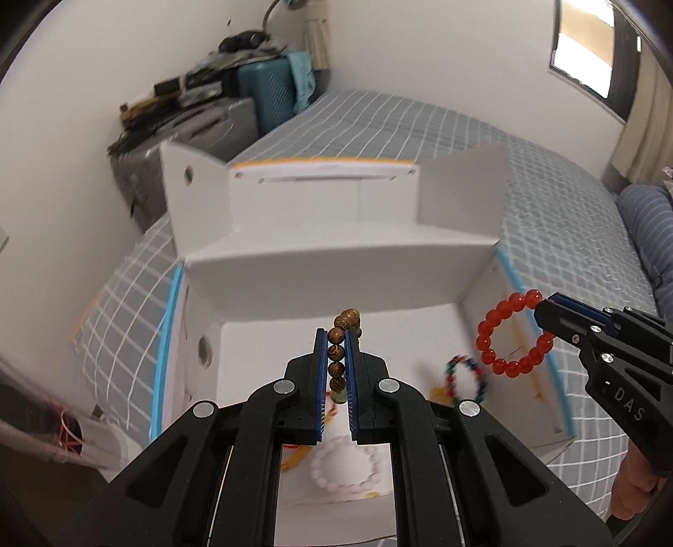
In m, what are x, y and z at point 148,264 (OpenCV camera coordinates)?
(-0.311, -0.019, 0.351)

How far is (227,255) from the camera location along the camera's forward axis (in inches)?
8.63

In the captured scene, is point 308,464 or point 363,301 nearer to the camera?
point 308,464

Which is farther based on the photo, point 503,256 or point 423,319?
point 423,319

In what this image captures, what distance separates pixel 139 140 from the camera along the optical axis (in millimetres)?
460

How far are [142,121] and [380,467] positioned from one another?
87.8 centimetres

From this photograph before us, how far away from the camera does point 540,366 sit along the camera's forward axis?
17.9 cm

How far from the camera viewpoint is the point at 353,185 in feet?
1.43

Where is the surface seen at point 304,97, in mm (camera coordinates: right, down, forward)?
(-118, -705, 839)

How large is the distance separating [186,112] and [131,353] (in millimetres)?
672

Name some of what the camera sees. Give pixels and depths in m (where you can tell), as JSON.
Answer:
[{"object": "wooden bead bracelet", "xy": [342, 349]}, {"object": "multicoloured bead bracelet", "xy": [465, 379]}, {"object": "white bead bracelet", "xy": [345, 463]}, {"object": "open white cardboard box", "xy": [320, 269], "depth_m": 0.250}]

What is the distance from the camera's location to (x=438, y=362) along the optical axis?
0.29m

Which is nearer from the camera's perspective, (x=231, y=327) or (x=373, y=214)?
(x=231, y=327)

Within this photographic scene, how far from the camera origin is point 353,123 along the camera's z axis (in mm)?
806

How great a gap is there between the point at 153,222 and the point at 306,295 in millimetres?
596

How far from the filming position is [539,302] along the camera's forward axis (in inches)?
4.96

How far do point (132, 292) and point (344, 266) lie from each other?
1.111 ft

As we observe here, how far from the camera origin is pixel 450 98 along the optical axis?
846mm
